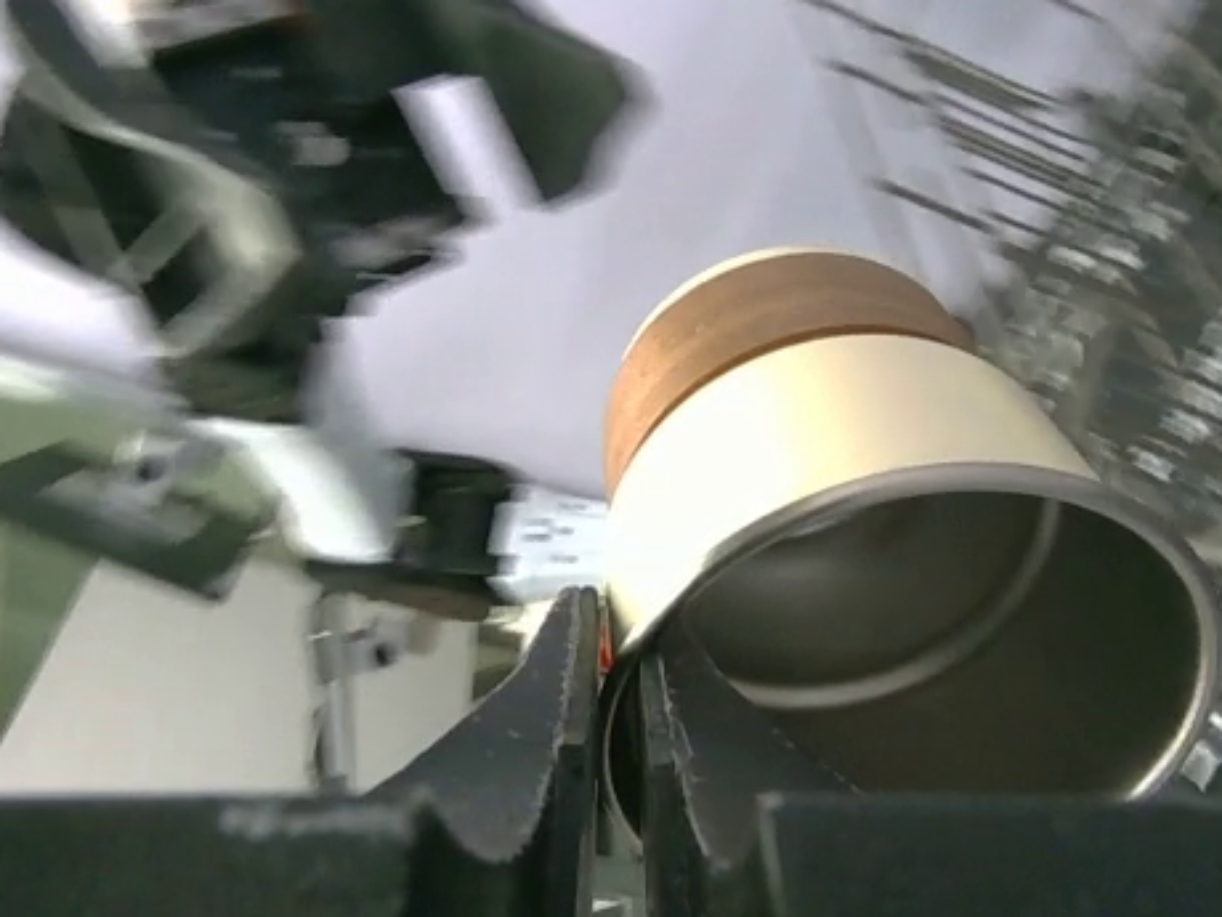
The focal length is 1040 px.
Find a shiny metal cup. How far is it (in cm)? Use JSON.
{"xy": [761, 538], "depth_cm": 11.5}
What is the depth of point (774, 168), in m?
0.786
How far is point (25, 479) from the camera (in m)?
0.811
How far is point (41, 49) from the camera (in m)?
0.255
